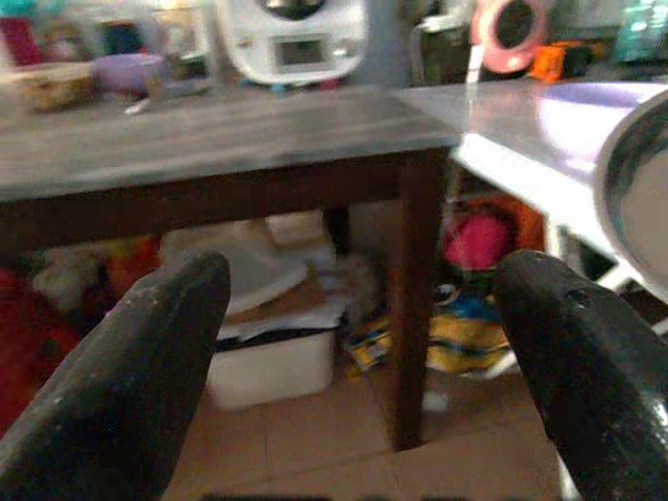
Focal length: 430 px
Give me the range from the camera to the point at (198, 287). 3.2 in from the camera.
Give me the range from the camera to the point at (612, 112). 11.5 in from the camera.
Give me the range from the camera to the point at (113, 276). 40.5 in from the camera.
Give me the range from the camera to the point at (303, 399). 40.3 in from the camera.
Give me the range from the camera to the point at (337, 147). 18.9 in from the camera.
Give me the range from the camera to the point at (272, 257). 40.2 in from the camera.
